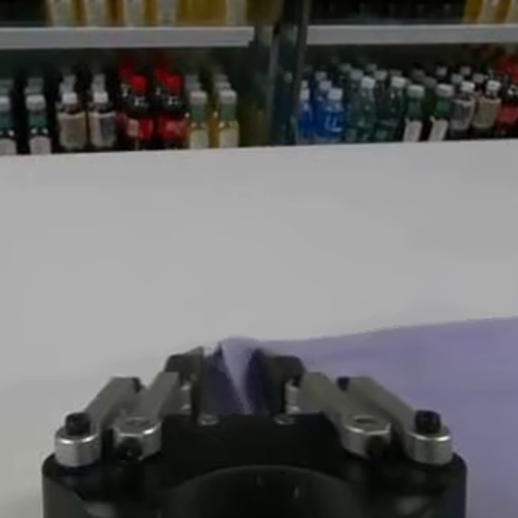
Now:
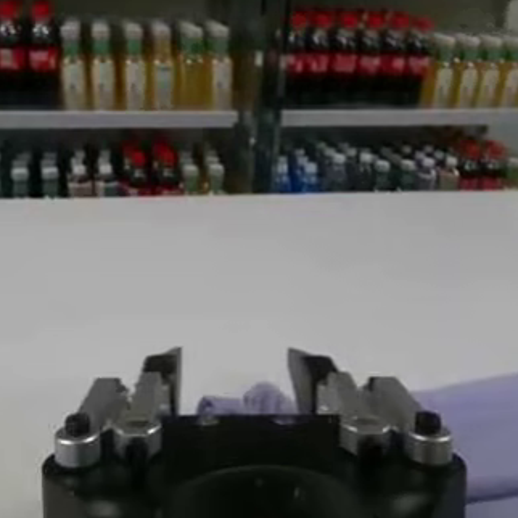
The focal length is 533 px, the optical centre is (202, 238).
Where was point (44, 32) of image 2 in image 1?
out of view
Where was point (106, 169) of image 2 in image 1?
[101, 97]
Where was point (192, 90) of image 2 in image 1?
[200, 1]
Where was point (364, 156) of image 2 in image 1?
[395, 80]
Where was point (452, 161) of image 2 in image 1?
[494, 86]
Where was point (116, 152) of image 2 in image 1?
[112, 76]
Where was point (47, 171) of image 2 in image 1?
[32, 100]
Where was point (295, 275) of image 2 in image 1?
[401, 284]
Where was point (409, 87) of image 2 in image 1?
out of view
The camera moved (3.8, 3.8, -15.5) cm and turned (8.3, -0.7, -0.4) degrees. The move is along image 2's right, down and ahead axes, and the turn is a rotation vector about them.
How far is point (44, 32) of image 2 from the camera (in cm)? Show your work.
In image 1: out of view, so can't triangulate
Depth by eye ≈ 121.7 cm
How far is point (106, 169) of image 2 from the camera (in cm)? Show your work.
In image 1: (101, 97)
Lens distortion: small
With the camera's turn undone = (101, 97) rotated by (-8.3, 0.7, 0.4) degrees = (111, 177)
Shift in y = 177 - 169 = 8 px, too small to triangulate
Depth by eye ≈ 136.8 cm
